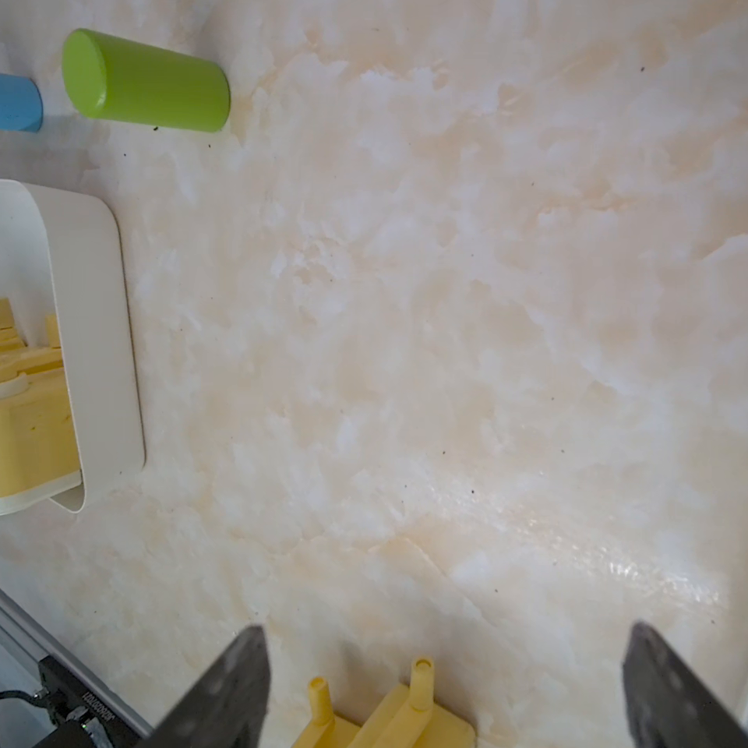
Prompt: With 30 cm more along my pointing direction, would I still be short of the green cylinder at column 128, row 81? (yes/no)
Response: no

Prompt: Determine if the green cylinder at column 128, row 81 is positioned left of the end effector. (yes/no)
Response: yes

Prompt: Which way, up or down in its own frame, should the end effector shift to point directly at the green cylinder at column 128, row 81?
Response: up

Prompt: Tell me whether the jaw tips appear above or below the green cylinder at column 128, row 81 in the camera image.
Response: below

